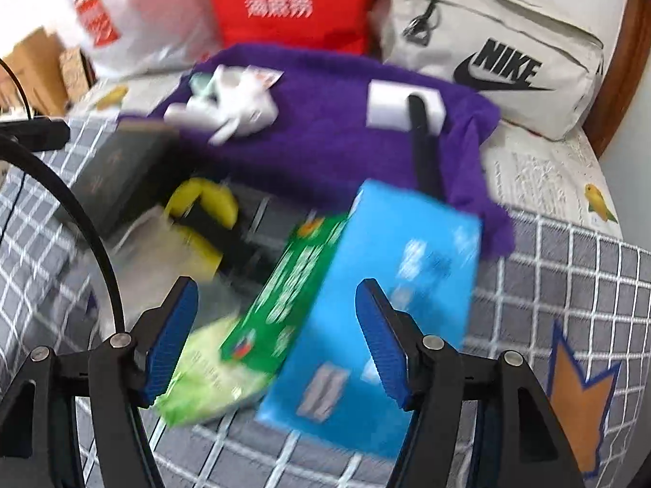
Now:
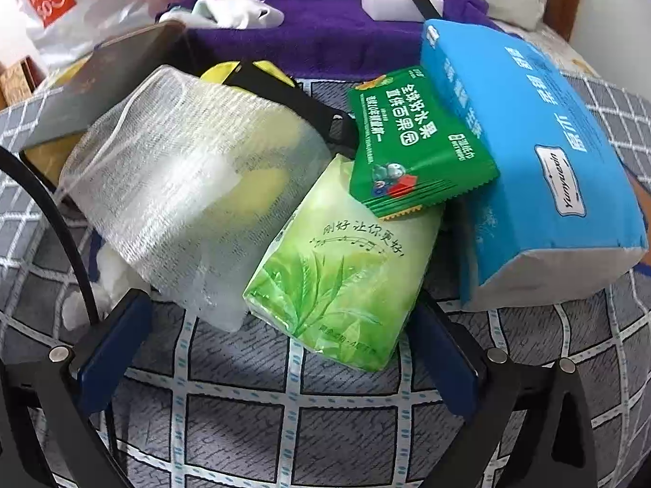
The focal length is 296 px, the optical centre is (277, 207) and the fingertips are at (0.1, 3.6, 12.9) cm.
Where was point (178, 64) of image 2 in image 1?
[163, 174]
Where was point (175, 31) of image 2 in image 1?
[167, 141]
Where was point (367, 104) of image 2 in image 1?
[282, 261]
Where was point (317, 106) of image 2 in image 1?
[243, 247]
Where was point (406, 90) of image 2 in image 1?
[314, 253]
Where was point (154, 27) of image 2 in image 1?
[154, 129]
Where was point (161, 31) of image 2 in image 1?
[156, 139]
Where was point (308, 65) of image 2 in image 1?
[268, 188]
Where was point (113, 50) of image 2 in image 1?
[122, 146]
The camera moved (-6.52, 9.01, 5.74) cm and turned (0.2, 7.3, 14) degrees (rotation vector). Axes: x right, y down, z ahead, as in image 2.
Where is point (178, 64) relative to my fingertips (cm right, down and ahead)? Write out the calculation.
Same point in image 1: (163, 174)
Lens distortion: too large to triangulate
Estimated depth: about 16.9 cm
Right of the camera: about -6.4 cm
Down from the camera: about -9.3 cm
From the fingertips = (right, down, depth) - fingertips = (-6.4, -9.3, 16.9) - (0.1, 3.6, 12.9) = (-6.5, -12.9, 4.0) cm
If I closed now, would that point be between the fingertips? no
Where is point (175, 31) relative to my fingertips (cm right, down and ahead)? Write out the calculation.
Same point in image 1: (167, 141)
Lens distortion: too large to triangulate
Estimated depth: about 16.6 cm
Right of the camera: about -6.9 cm
Down from the camera: about -11.9 cm
From the fingertips = (right, down, depth) - fingertips = (-6.9, -11.9, 16.6) - (0.1, 3.6, 12.9) = (-7.0, -15.5, 3.7) cm
If I closed now, would that point be between the fingertips? no
